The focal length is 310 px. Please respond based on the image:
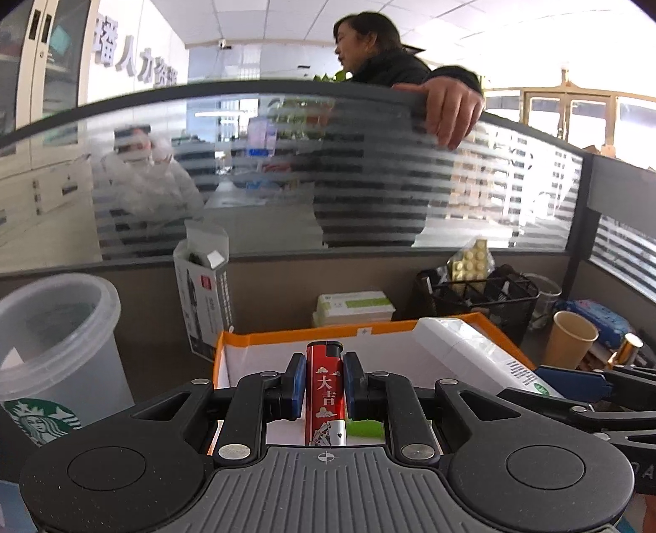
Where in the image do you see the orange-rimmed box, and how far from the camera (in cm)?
(259, 342), 28.8 cm

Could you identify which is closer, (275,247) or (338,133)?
(338,133)

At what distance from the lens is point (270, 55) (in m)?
3.795

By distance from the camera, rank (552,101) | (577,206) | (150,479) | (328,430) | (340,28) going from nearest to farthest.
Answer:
(150,479), (328,430), (577,206), (340,28), (552,101)

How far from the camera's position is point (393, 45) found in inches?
27.82

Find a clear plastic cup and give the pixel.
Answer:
(53,347)

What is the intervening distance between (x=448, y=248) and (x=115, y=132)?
488 mm

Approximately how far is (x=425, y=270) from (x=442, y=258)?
0.035m

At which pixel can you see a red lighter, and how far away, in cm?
[325,397], 11.9 cm

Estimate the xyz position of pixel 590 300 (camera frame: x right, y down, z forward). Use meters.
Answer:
(0.545, 0.060, 0.479)

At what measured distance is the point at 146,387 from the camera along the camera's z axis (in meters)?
0.328

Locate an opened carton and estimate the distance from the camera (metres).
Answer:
(207, 296), 0.333 metres

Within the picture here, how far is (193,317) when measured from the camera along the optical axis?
0.363 meters

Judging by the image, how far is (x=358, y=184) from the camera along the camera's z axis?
389mm

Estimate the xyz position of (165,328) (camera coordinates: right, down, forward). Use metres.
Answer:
(-0.232, 0.085, 0.398)

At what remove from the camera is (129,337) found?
38.8 cm

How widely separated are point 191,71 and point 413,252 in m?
4.744

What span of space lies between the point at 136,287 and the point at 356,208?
315mm

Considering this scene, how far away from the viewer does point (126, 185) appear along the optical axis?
1.065 feet

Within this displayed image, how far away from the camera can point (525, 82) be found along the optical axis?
3.445 m

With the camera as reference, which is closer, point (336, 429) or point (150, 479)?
point (150, 479)
